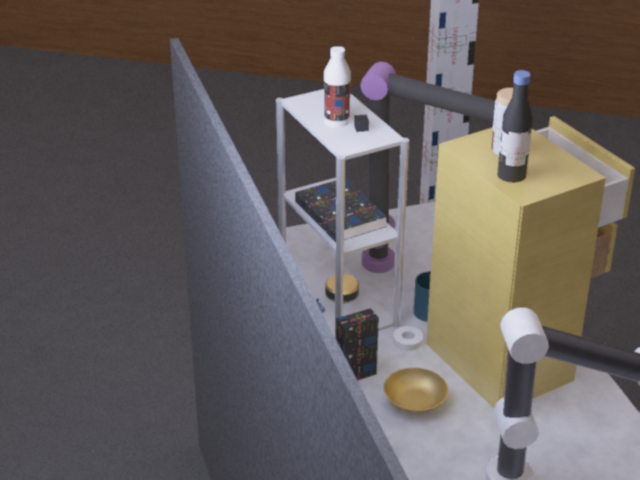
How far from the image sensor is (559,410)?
275.3cm

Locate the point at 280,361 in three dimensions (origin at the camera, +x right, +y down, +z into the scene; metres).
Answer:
(-0.076, 0.233, 2.369)

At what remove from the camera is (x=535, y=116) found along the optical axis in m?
5.43

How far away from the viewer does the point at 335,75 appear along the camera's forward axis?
2.69m

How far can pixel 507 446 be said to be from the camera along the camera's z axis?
8.146 ft

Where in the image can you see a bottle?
(516, 132)

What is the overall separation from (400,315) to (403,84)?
1.823 feet

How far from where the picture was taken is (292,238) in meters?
3.32

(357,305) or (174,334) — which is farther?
(174,334)

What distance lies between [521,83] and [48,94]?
141.72 inches

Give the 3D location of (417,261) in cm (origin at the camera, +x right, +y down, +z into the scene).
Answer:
(25.5, 5.6, 323.0)

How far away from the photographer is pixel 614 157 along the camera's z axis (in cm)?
261.9

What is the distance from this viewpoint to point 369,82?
289.5cm

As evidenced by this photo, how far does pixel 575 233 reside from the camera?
2569 mm

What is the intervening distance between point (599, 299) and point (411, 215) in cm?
119.9

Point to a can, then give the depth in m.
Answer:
(348, 288), 3.056 m

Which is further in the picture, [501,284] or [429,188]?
[429,188]

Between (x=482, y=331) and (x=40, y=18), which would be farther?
(x=40, y=18)

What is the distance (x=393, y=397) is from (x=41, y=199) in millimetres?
2493
